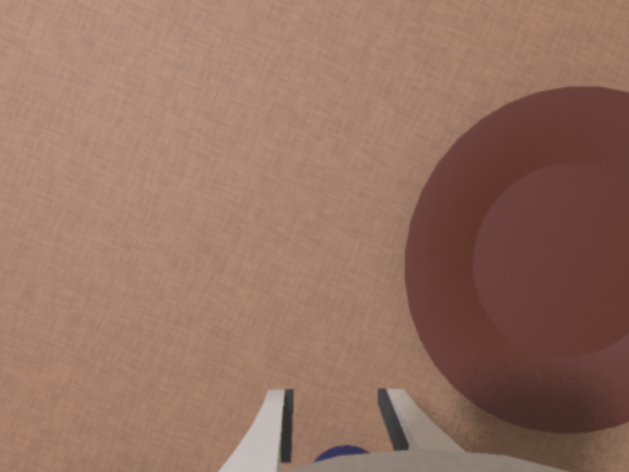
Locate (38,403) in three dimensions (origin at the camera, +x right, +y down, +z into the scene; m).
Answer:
(-0.198, 0.120, 0.406)

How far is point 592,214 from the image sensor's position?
0.41 meters

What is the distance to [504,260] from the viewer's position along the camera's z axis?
1.350ft

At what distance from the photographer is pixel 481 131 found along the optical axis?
39.0cm

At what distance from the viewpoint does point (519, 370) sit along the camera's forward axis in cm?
41.6

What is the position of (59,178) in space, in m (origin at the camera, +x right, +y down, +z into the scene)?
(-0.178, -0.040, 0.391)

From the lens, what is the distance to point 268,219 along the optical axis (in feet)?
1.32

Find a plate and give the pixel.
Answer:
(575, 260)

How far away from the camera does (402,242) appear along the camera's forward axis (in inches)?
16.13

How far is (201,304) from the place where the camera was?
1.331ft

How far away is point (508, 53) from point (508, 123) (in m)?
0.05

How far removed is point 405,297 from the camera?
16.30 inches
